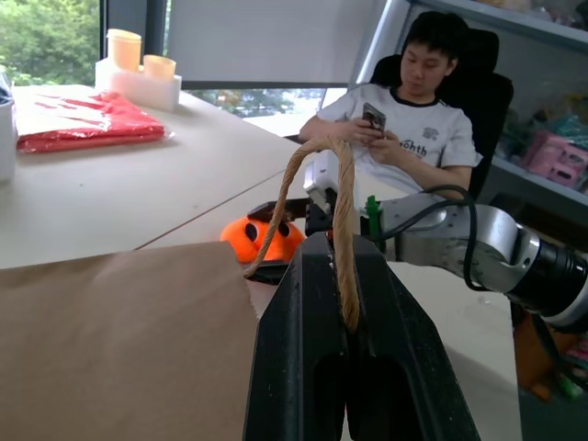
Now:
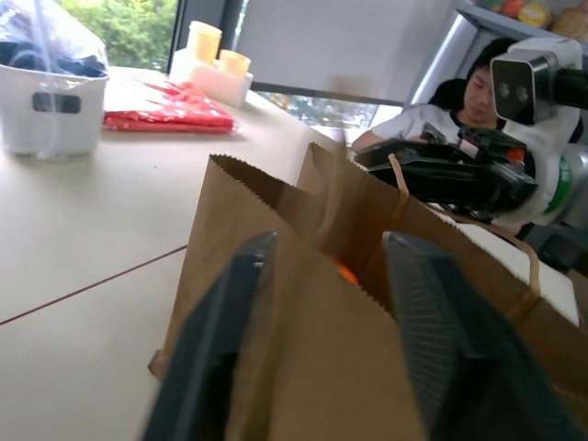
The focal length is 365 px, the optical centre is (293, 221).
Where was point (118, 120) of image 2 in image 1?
[36, 143]
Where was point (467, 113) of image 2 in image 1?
[405, 88]
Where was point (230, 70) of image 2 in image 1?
[155, 75]
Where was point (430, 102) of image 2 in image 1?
[371, 80]
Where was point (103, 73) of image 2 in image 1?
[5, 100]
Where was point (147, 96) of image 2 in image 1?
[66, 112]
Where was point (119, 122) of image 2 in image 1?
[38, 144]
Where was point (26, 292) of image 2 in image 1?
out of view
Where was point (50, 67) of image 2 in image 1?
out of view
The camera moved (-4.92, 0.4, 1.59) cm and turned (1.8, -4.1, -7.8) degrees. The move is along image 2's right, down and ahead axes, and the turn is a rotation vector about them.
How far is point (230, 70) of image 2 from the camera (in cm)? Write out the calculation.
Match in image 1: (155, 75)
Lens distortion: small
With the camera's turn undone = (155, 75) rotated by (-1.8, 4.1, 7.8) degrees = (205, 76)
Disparity in x = 205 - 230 = -25 px
Pixels from centre = 205 - 293 = -88 px
Depth = (focal length * move right - pixels from centre * move ahead) / disparity = (365 * (-4.92) - (-88) * 1.59) / (-25) = (-1795.8 - (-139.92)) / (-25) = -1655.88 / (-25) = 66.2 cm
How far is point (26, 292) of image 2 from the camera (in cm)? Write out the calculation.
Match in image 1: out of view, so can't triangulate
Depth ≈ 23.9 cm
